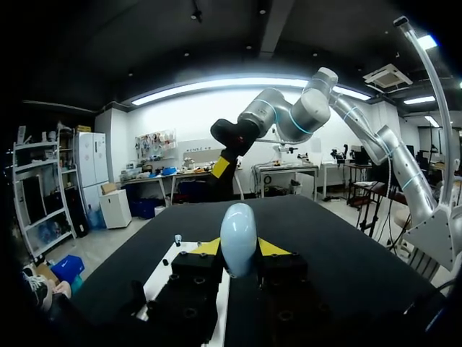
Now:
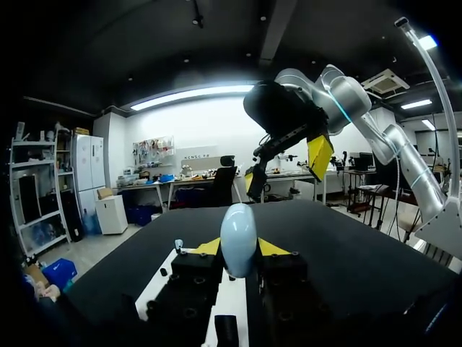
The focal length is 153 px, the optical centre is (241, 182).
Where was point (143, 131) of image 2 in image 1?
[145, 125]
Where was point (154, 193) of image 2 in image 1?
[157, 186]
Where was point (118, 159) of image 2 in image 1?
[120, 154]
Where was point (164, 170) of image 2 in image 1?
[166, 163]
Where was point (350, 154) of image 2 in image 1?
[351, 147]
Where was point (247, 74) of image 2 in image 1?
[248, 67]
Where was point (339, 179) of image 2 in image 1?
[340, 172]
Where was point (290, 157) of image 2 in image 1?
[291, 149]
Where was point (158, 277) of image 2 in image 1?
[162, 269]
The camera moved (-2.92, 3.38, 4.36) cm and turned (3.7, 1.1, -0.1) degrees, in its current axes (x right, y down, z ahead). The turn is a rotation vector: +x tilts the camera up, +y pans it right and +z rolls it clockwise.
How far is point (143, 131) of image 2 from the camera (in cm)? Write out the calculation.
Match in image 1: (145, 125)
Lens distortion: too large to triangulate
Depth by eye ~ 294.2 cm
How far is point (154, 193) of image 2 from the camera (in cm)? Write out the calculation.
Match in image 1: (157, 186)
Lens distortion: too large to triangulate
Depth by eye ~ 286.7 cm
